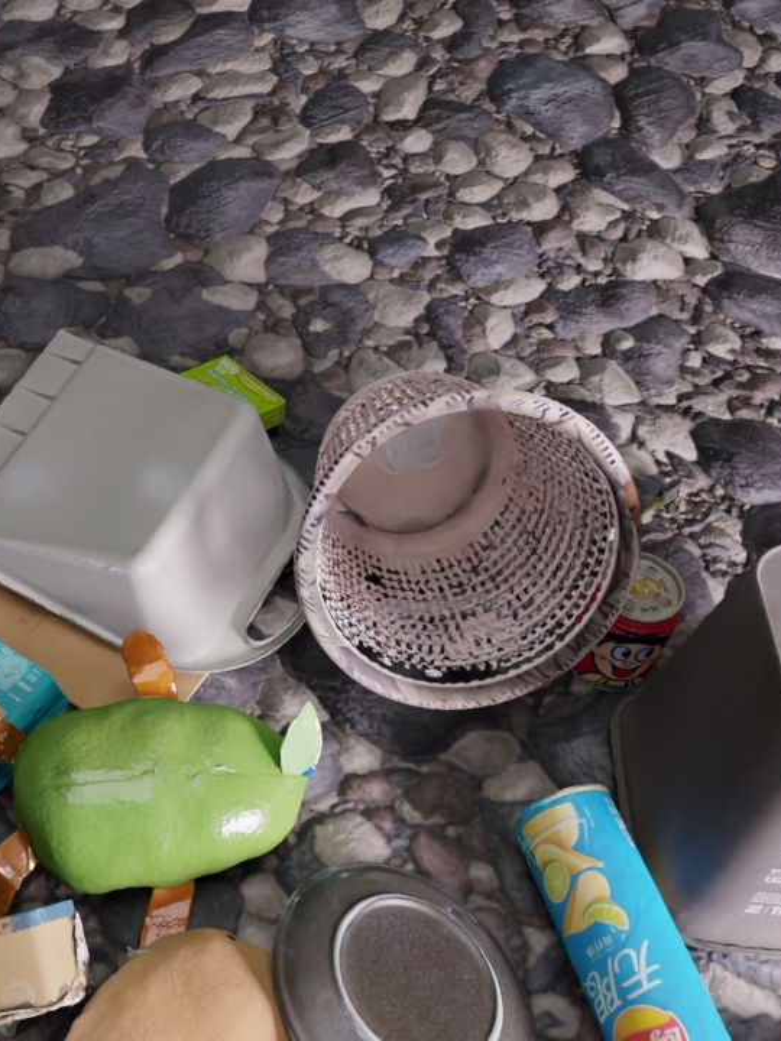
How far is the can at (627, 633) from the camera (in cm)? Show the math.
Edge pixels: (673, 567), (602, 689)
Physical size ≈ 10.2 cm
Size in pixels = √((673 − 602)² + (689 − 567)²) = 141 px
Focal length ≈ 1330 px
Depth = focal length × physical size ÷ size in pixels = 1330 × 10.2 ÷ 141 = 96.2 cm
